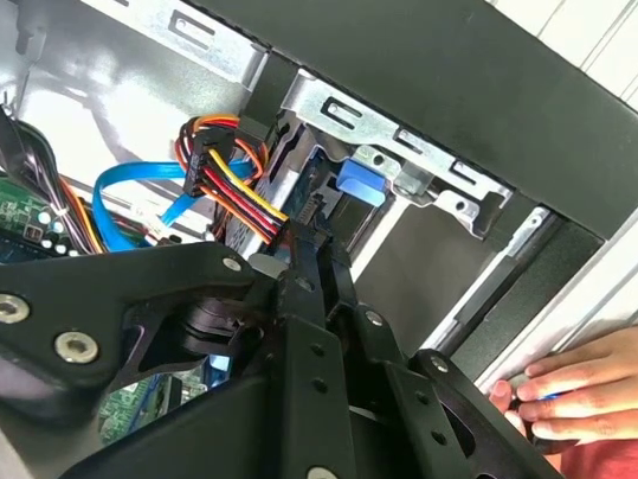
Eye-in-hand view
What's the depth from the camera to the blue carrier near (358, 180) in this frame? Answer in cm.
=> about 15.5 centimetres
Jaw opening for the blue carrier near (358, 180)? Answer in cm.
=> about 1.1 centimetres
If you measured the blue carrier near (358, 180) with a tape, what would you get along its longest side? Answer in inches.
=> about 0.7 inches
